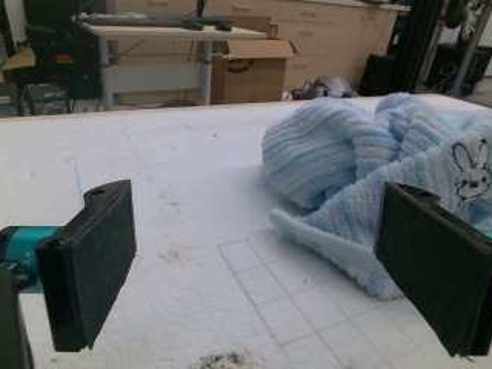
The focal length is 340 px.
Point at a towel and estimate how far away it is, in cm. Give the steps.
Position in the image: (339, 149)
Opposite edges: (295, 239), (476, 111)
Size in the image = √((476 - 295)² + (239 - 111)²) = 222 px
Real size ≈ 12.7 cm
Distance = focal length × real size / size in the image = 340 × 12.7 / 222 = 19.5 cm
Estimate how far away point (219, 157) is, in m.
0.319
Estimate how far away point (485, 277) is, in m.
0.060
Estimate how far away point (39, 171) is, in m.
0.271
